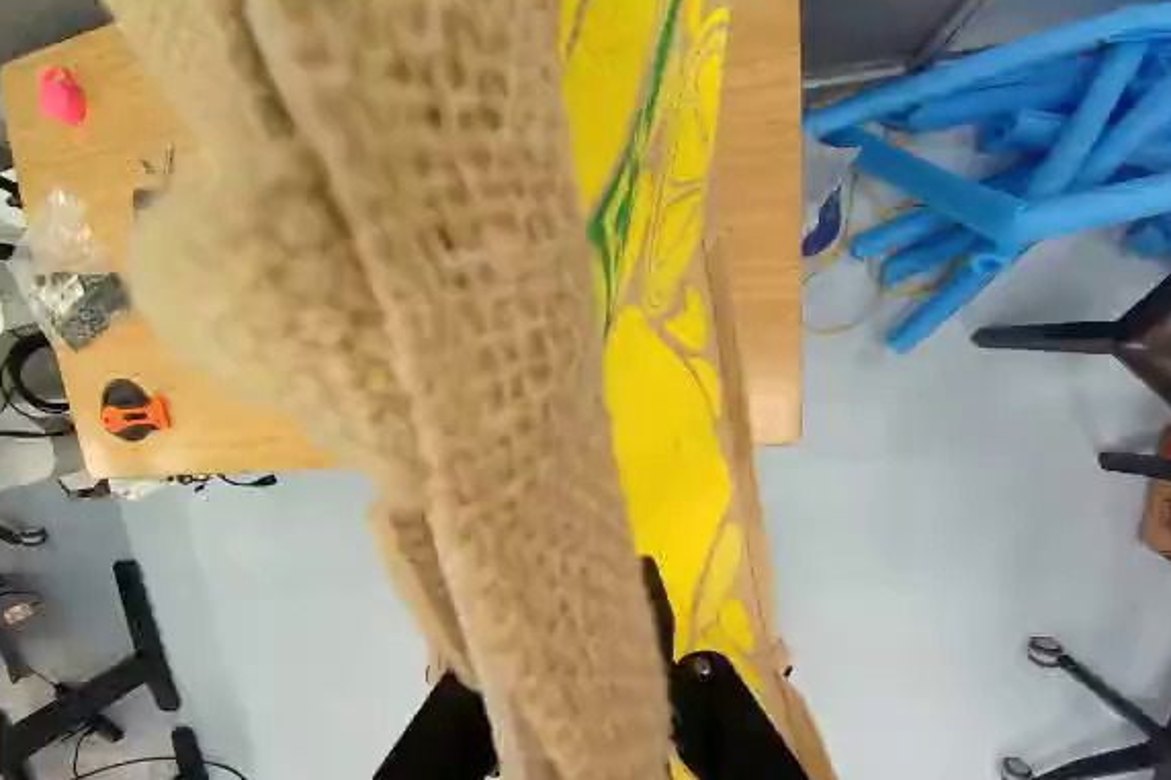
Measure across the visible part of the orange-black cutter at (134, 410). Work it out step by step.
True size ≈ 8.0 cm
Edge pixels: (121, 437), (145, 390)
Apparent size = √((145 - 121)² + (437 - 390)²) = 53 px
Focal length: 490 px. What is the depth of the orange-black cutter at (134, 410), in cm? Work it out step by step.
Distance from the camera = focal length · true size / apparent size = 490 · 8.0 / 53 = 74.0 cm
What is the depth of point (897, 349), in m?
1.095
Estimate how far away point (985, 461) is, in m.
1.207
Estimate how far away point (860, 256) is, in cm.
112.5
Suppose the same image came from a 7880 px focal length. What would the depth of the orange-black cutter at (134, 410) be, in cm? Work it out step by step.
Distance from the camera = focal length · true size / apparent size = 7880 · 8.0 / 53 = 1189.4 cm
